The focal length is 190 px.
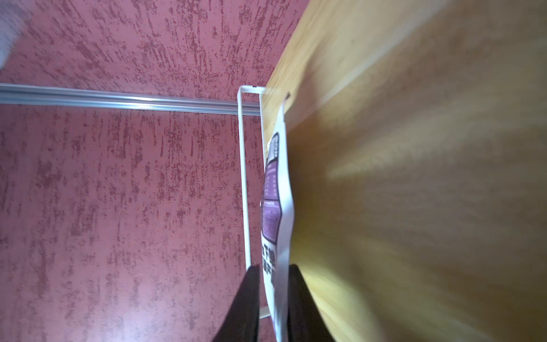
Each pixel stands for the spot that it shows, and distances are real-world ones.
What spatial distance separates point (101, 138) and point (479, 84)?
749 mm

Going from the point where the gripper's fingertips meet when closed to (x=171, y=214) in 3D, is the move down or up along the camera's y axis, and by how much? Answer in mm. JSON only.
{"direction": "down", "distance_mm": 83}

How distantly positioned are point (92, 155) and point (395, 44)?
73.1cm

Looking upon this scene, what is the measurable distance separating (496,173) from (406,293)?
42mm

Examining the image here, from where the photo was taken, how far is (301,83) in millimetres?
122

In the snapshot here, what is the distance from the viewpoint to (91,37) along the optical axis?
38.3 cm

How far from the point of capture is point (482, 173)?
1.66 inches

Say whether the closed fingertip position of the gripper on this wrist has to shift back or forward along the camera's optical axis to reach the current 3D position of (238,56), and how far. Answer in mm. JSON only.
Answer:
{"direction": "forward", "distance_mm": 382}

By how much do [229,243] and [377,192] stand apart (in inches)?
24.03

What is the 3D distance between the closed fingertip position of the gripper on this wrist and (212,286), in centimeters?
58.6

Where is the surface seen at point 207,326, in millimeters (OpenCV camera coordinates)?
(-181, 431, 556)

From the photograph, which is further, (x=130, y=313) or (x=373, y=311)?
(x=130, y=313)

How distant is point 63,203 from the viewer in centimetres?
50.6

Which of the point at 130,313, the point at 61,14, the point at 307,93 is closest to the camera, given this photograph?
the point at 307,93

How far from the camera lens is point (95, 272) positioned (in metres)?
0.501

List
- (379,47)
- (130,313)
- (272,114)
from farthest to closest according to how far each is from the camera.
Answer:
(130,313) → (272,114) → (379,47)

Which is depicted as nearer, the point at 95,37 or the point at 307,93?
the point at 307,93

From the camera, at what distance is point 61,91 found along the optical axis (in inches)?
20.68

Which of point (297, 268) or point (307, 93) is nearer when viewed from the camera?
point (297, 268)

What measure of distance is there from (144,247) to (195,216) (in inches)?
5.93

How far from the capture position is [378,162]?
0.226ft

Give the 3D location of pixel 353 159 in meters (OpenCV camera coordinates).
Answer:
(0.035, -0.003, 0.080)

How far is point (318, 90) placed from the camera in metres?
0.104

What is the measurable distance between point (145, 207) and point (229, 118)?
37.2 centimetres

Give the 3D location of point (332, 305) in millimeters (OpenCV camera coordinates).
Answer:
(32, 66, 98)

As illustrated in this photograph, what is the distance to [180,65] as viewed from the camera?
19.09 inches

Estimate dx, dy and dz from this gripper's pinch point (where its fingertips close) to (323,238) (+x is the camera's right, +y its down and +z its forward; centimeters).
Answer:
(2.8, -1.5, 0.9)
